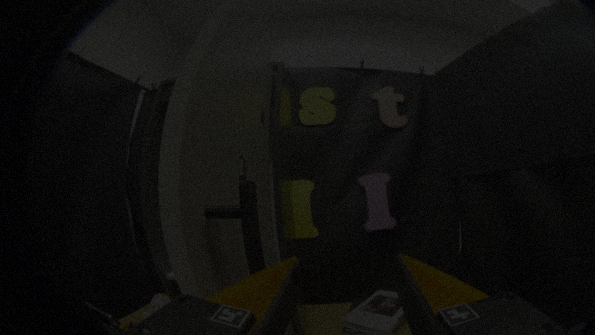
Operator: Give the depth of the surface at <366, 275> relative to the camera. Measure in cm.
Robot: About 99.8cm
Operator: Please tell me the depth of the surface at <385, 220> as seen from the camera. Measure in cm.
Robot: About 106.6cm
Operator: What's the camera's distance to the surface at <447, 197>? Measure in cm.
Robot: About 106.4cm
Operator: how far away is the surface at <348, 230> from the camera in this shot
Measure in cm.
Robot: About 107.1cm
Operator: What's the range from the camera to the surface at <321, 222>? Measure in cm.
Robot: About 108.5cm
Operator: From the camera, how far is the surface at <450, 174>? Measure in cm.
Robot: About 110.8cm
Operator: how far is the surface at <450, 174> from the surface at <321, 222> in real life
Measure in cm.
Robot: About 90.4cm
